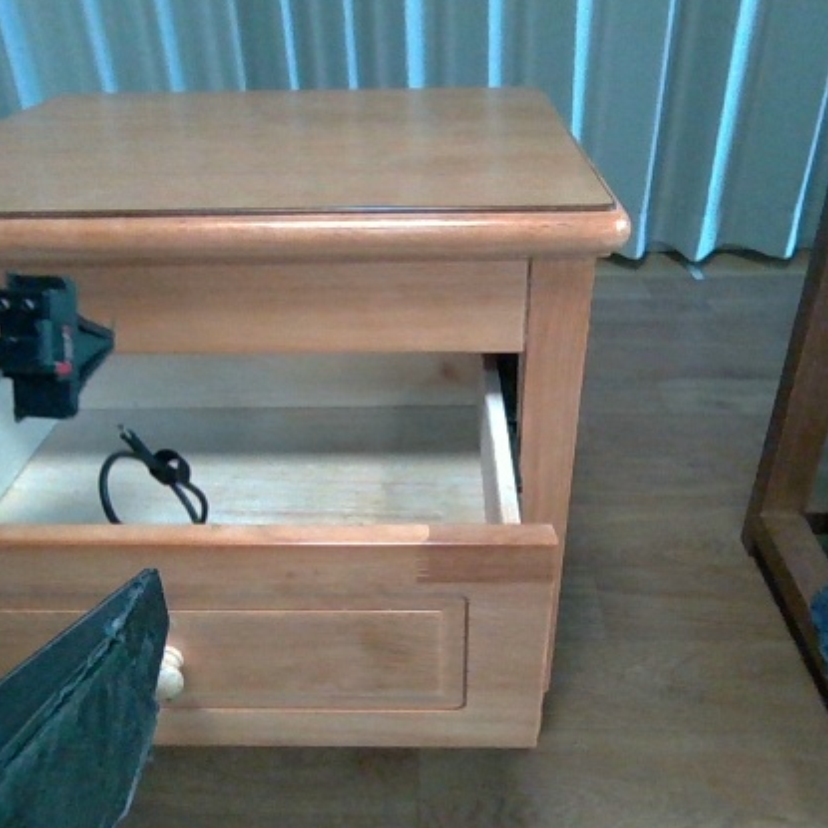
Please report the left/right offset of the drawer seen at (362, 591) from the gripper. Answer in cm. left by 3.2cm
Find how much the drawer is above or below the end effector axis, per the wrist camera. Answer in cm. down by 17.8cm
remaining fingertip advance to the drawer in cm? 19.1cm
